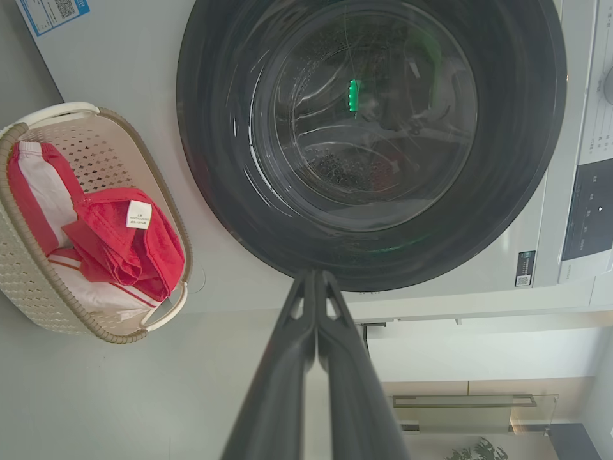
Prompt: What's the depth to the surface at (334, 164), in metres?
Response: about 0.511 m

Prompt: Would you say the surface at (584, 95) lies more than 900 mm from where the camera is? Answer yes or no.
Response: no

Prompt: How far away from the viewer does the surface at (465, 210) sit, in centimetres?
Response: about 43.7 cm

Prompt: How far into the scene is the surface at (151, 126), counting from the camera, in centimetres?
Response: about 48.5 cm

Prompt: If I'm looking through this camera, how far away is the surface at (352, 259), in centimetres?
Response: about 49.8 cm

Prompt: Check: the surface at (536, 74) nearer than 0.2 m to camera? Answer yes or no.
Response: no

